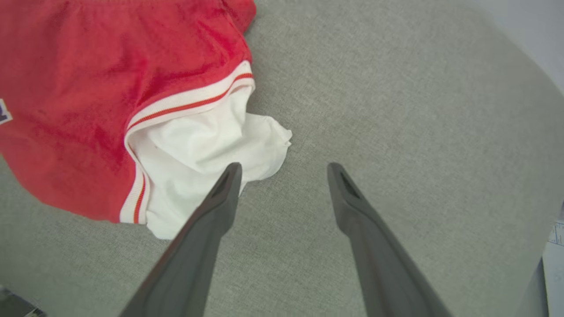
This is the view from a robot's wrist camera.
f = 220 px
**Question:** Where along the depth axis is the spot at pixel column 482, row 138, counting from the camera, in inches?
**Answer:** About 8 inches from the camera.

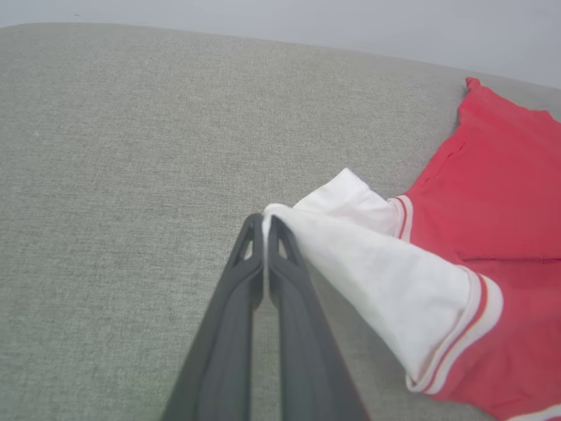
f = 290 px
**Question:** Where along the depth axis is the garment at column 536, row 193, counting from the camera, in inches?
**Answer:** About 9 inches from the camera.

